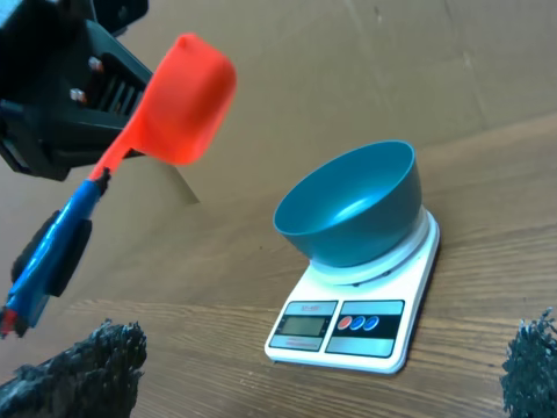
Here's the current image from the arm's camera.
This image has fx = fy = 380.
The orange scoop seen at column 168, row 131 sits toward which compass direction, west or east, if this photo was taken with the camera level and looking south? east
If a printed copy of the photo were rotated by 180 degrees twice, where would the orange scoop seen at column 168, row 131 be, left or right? left
